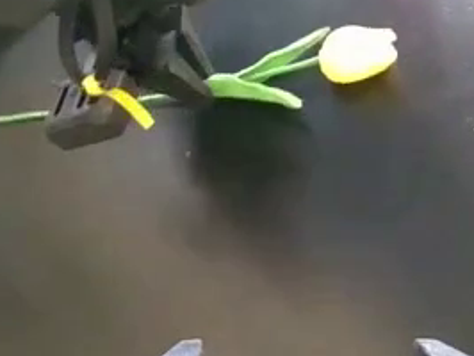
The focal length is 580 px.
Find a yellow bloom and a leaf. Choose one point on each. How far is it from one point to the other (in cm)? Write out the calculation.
Yellow bloom: pixel (359, 52), depth ~ 36.8 cm
Leaf: pixel (287, 54), depth ~ 40.1 cm
Offset across the image ~ 4.6 cm
Depth offset = 40.1 - 36.8 = 3.3 cm
Distance = sqrt(offset across the image**2 + depth offset**2) = sqrt(4.6**2 + 3.3**2) = 5.7 cm
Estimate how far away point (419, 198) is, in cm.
33.9
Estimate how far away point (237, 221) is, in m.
0.373
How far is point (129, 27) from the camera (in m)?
0.326
